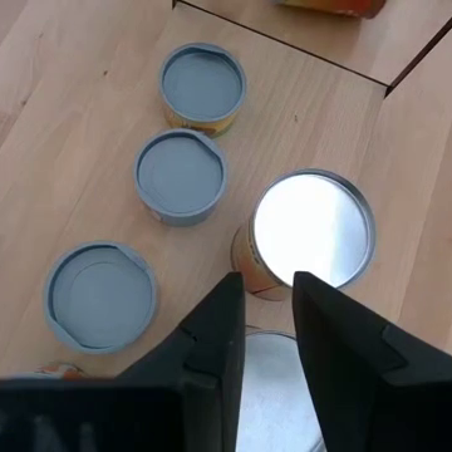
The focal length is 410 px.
The can seen at <202, 75> closer than 100 mm to the fingertips? (yes/no) Answer: No.
